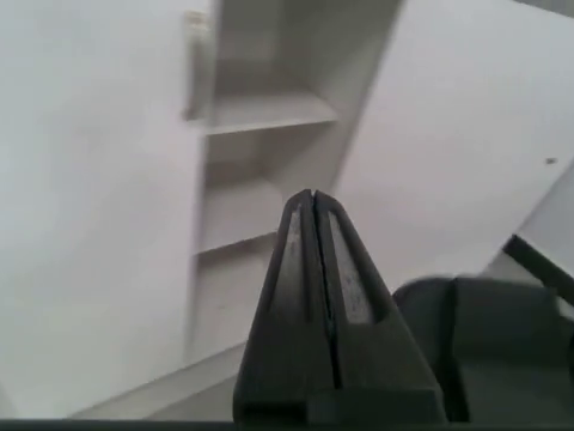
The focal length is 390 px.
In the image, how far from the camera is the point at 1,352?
0.296 metres

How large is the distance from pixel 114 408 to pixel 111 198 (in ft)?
0.839

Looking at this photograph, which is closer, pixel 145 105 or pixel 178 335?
pixel 145 105

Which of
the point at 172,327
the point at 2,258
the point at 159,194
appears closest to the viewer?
the point at 2,258

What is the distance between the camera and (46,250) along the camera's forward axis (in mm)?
283

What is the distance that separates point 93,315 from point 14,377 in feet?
0.247

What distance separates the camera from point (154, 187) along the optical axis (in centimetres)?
32.6

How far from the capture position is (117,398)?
1.349 ft

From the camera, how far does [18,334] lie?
299 mm

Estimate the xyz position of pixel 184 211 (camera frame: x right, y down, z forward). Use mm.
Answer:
(-94, -4, 358)

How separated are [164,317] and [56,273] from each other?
126 mm

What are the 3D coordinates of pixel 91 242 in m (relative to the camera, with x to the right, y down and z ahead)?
(-0.154, 0.021, 0.305)

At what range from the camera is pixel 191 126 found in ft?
1.068

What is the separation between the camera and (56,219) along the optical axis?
10.95 inches

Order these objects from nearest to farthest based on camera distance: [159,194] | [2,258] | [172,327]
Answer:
[2,258] < [159,194] < [172,327]

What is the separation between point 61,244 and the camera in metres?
0.289

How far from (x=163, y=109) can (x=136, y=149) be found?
0.120 feet

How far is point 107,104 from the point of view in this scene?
0.269 metres

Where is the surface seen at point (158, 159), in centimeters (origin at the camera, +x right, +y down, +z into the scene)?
(-10.5, -4.5, 31.7)

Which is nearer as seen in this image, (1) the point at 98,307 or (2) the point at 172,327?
(1) the point at 98,307

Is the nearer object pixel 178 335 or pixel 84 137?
pixel 84 137

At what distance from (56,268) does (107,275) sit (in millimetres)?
43

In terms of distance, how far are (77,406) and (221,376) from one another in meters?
0.190
